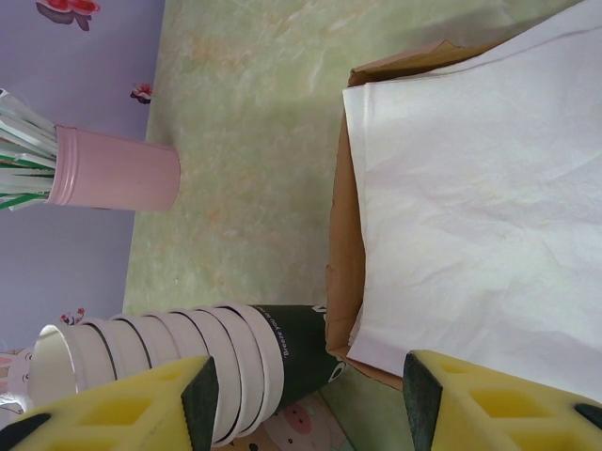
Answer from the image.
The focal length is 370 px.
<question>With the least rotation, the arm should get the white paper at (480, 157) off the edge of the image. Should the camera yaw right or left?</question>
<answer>Left.</answer>
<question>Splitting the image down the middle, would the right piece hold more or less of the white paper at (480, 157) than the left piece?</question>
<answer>More.</answer>
